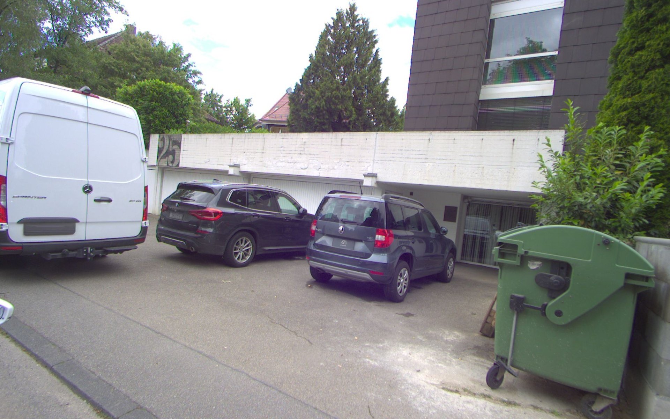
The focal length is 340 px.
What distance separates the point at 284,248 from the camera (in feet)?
26.1

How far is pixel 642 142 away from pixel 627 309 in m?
2.51

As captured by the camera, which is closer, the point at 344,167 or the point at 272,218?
the point at 272,218

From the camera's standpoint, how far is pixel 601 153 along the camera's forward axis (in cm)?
415

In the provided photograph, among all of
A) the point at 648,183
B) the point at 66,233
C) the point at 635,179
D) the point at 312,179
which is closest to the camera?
the point at 648,183

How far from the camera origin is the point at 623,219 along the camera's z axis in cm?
389

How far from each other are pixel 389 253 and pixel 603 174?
9.09ft

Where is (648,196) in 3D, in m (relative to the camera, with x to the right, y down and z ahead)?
(3.27, -0.23, 3.61)

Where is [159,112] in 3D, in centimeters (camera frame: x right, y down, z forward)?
(-772, -446, 1506)

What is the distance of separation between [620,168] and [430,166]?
4752mm

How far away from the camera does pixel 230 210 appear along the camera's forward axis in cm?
657

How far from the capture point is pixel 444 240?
23.5ft

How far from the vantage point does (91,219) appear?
4989 mm

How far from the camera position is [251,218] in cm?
703

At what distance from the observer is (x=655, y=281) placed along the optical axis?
241 centimetres

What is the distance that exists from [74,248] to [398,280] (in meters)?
4.68

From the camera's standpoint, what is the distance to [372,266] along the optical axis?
5.20 metres

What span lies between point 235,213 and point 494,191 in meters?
5.93

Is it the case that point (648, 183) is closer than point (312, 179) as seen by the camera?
Yes

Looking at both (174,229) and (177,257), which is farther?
(177,257)

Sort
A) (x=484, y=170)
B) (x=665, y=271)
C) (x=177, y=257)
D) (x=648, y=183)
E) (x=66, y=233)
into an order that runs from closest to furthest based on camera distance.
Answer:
(x=665, y=271), (x=648, y=183), (x=66, y=233), (x=177, y=257), (x=484, y=170)

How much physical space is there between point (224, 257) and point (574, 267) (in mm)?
6268

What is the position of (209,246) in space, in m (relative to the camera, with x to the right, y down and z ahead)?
(-2.32, 0.49, 6.30)
